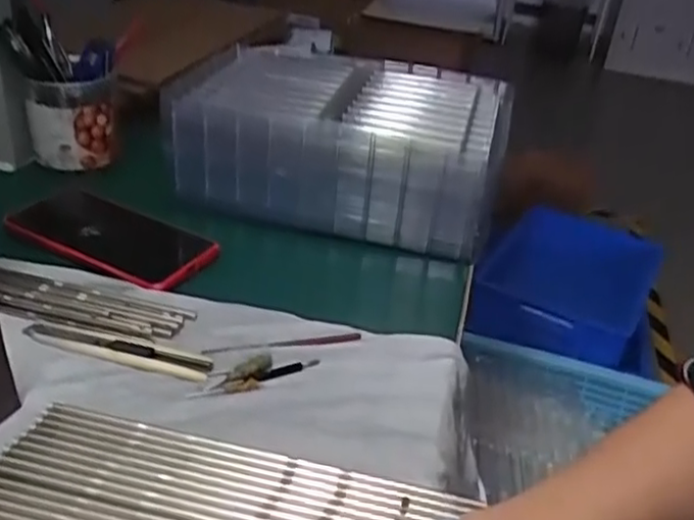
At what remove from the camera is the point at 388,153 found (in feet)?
1.805

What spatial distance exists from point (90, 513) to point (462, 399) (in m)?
0.244

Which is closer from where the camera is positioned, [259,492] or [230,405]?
[259,492]

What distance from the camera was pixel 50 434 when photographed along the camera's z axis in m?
0.395

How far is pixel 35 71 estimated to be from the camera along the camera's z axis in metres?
0.578

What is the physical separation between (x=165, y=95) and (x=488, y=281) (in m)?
0.875

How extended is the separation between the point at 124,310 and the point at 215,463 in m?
0.144

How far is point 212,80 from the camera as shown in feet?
1.972

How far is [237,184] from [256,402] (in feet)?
0.688

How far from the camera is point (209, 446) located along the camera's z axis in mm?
398

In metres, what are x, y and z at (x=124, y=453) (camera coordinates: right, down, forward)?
(-0.121, 0.105, 0.390)

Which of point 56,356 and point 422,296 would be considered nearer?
point 56,356

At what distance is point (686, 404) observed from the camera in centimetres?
37.2

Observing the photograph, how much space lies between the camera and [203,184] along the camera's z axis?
1.911 feet

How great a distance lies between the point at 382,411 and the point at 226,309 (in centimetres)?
13.7

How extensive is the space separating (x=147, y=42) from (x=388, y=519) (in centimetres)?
79.2

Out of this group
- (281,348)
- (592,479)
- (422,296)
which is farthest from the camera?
(422,296)

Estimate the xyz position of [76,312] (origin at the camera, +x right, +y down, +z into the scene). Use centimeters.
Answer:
(-17.9, 3.5, 47.4)

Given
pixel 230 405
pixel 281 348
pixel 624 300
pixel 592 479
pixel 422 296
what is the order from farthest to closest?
pixel 624 300
pixel 422 296
pixel 281 348
pixel 230 405
pixel 592 479

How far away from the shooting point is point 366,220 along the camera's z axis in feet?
1.922

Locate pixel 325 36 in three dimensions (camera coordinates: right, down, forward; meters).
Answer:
(-0.035, -0.354, 1.134)

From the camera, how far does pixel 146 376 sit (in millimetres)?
444

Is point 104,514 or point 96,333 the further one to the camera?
point 96,333
